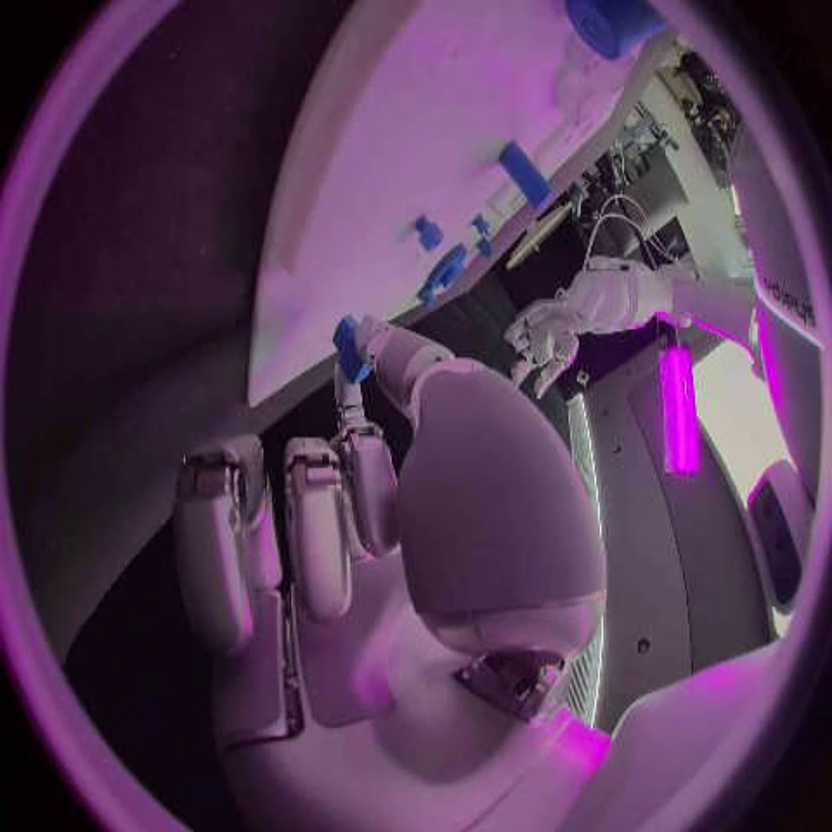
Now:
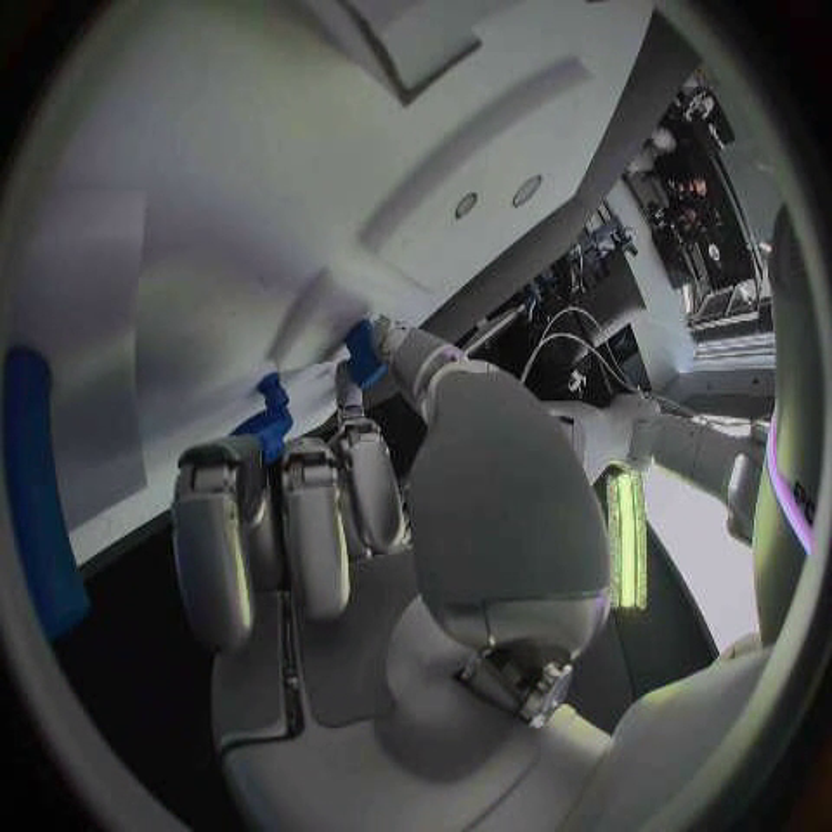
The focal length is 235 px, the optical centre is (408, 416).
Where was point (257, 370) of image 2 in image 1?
[481, 207]
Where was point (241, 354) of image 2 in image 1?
[487, 193]
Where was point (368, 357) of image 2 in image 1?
moved
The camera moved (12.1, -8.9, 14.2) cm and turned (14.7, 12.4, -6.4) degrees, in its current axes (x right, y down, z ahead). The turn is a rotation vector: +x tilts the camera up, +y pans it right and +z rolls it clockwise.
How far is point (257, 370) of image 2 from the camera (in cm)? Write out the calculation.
In image 1: (481, 207)
Lens distortion: too large to triangulate
Depth ≈ 10.6 cm
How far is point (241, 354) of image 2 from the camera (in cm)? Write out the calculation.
In image 1: (487, 193)
Lens distortion: too large to triangulate
Depth ≈ 8.7 cm
